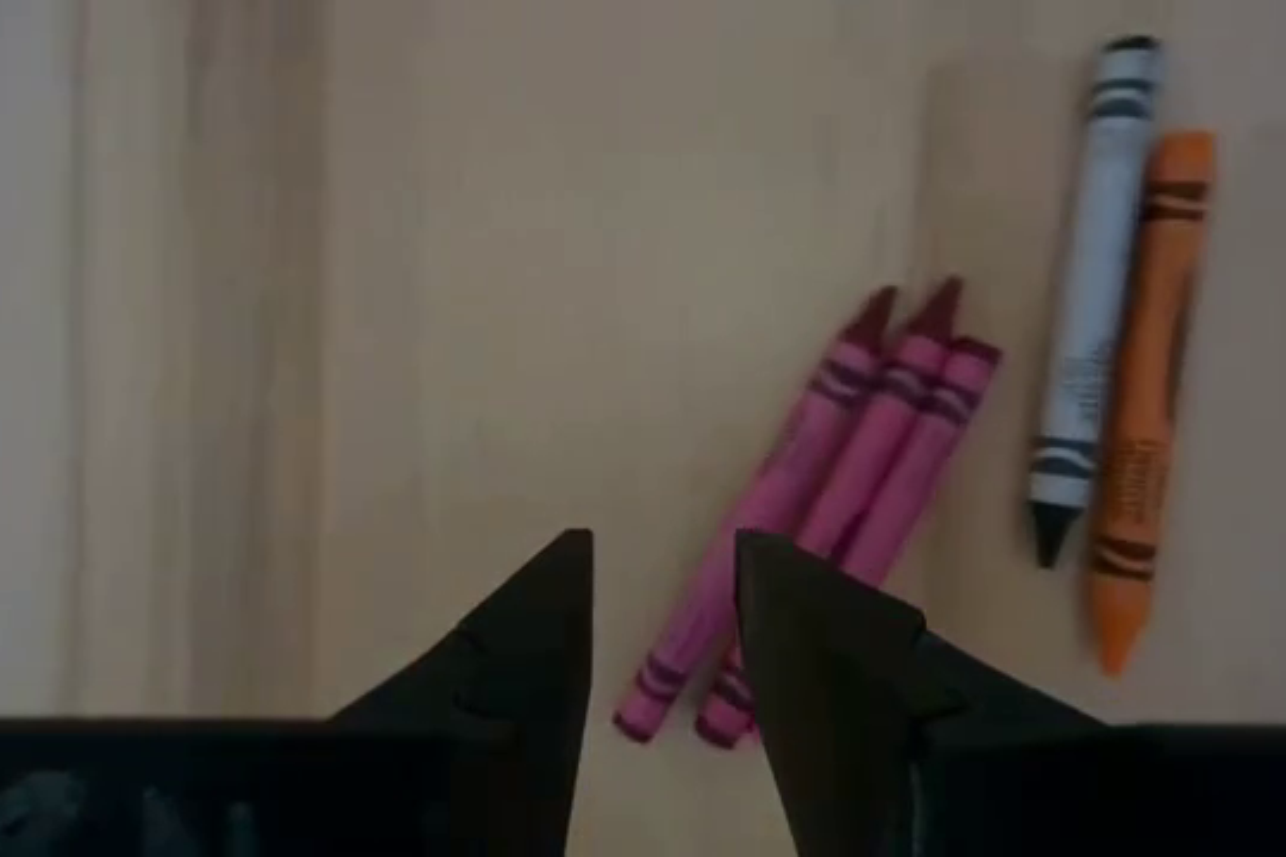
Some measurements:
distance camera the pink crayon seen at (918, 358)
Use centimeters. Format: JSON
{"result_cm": 13.1}
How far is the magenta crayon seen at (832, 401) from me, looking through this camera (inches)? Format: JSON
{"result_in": 5.2}
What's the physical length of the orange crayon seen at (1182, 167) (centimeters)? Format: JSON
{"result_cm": 9.2}
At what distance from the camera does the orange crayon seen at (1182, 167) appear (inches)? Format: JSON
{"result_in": 5.0}
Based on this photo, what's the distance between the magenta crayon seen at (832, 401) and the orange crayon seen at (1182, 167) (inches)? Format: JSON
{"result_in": 2.7}
